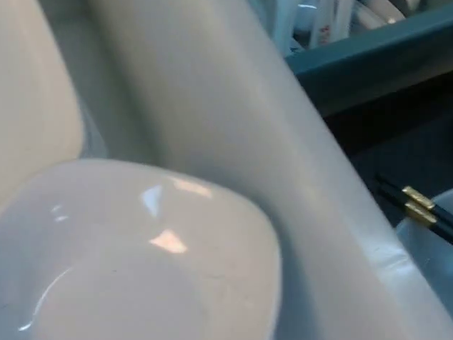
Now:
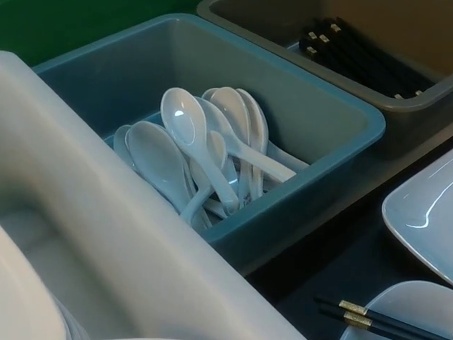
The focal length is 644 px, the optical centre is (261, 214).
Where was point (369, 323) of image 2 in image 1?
[433, 221]
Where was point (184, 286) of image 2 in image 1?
[246, 122]
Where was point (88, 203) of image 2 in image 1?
out of view
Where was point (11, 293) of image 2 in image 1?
[25, 71]
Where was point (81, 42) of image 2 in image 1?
out of view
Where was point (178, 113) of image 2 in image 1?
out of view
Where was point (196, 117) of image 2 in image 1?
out of view
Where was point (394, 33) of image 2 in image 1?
out of view
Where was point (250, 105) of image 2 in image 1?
out of view
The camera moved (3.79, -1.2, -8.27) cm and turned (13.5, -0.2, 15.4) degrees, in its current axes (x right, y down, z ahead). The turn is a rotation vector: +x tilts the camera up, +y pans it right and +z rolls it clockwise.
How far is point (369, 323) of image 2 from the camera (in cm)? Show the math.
Same point in image 1: (433, 221)
Lens distortion: small
Without the rotation = (433, 221) rotated by (-13.5, 0.2, -15.4) degrees = (455, 326)
Parallax in x = 455 - 369 = 86 px
Pixels from centre = 455 - 261 = 194 px
Depth = (focal length * move right - pixels from centre * move ahead) / parallax = (644 * 3.79 - 194 * (-8.27)) / 86 = (2440.76 - (-1604.38)) / 86 = 4045.14 / 86 = 47.0 cm
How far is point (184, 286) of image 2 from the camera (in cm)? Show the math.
Same point in image 1: (246, 122)
Lens distortion: small
Without the rotation = (246, 122) rotated by (-13.5, 0.2, -15.4) degrees = (245, 280)
Parallax in x = 245 - 184 = 61 px
Pixels from centre = 245 - 261 = -16 px
Depth = (focal length * move right - pixels from centre * move ahead) / parallax = (644 * 3.79 - (-16) * (-8.27)) / 61 = (2440.76 - 132.32) / 61 = 2308.44 / 61 = 37.8 cm
